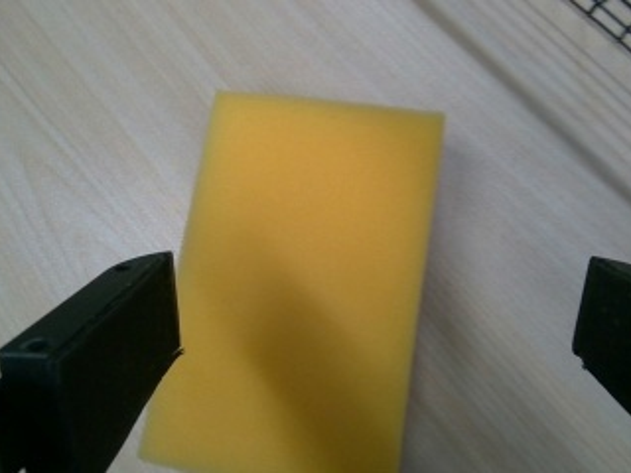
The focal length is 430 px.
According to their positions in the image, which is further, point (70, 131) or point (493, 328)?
point (70, 131)

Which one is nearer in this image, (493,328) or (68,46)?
(493,328)

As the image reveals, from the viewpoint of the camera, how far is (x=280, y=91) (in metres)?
0.159

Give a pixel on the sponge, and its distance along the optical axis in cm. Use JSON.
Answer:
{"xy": [310, 286], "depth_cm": 12.0}

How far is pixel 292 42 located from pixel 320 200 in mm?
74

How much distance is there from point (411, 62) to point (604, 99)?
66 mm

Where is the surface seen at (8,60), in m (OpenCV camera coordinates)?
(-0.127, -0.073, 0.182)

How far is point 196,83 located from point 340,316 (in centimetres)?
10.8

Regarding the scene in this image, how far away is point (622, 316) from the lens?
7.4 cm

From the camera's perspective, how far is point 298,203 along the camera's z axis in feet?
0.405

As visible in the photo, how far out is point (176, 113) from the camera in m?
0.166

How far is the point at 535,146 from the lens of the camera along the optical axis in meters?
0.142

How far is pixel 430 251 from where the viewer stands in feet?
0.468

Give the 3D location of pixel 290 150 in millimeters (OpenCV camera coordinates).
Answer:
(-7, -25, 126)

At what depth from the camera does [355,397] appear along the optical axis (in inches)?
4.50

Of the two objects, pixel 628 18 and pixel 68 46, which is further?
pixel 68 46

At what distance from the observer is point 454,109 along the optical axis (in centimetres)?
14.8

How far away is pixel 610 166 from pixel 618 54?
0.040m
